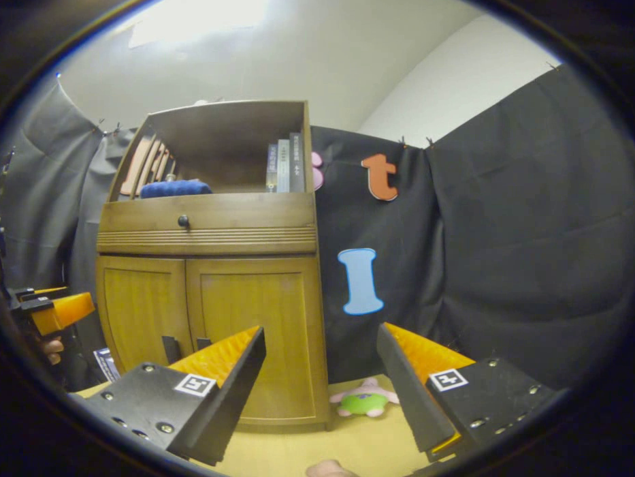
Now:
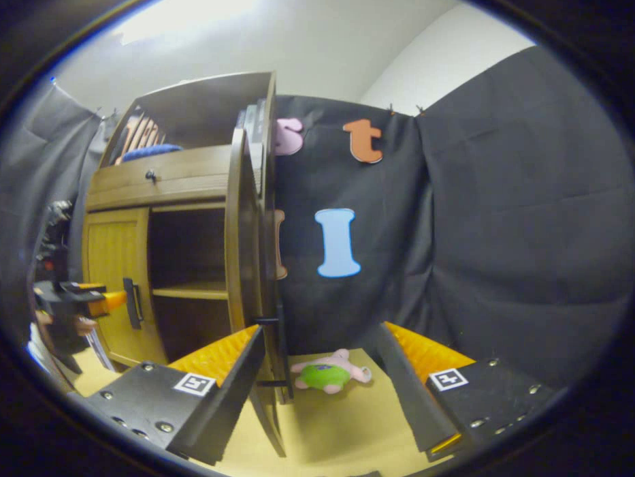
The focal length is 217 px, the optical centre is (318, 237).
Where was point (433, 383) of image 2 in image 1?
on the gripper
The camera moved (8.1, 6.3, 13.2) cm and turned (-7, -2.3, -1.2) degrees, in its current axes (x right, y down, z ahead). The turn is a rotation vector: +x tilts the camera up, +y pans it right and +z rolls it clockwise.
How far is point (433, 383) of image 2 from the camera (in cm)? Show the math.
In image 1: it moves with the camera, so can't triangulate
Estimated depth ≈ 6.4 cm
